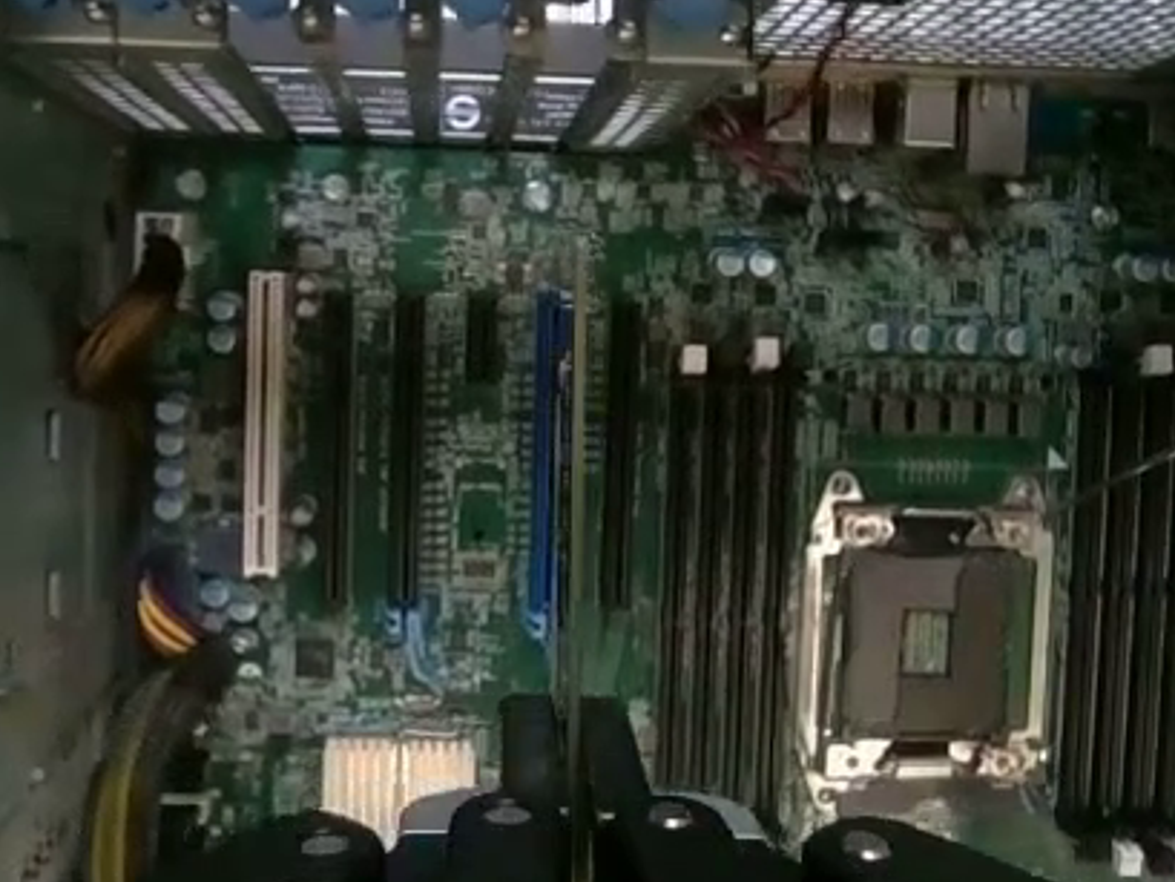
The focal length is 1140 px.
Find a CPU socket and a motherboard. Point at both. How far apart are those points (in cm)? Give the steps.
CPU socket: pixel (923, 616), depth ≈ 33.8 cm
Motherboard: pixel (771, 449), depth ≈ 33.3 cm
Gap in the image plane ≈ 6.9 cm
Depth gap = 33.8 − 33.3 = 0.5 cm
Total distance = √(gap in the image plane² + depth gap²) = √(6.9² + 0.5²) = 6.9 cm
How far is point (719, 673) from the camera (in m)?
0.336
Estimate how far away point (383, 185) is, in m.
0.328
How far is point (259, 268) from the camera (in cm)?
32.7
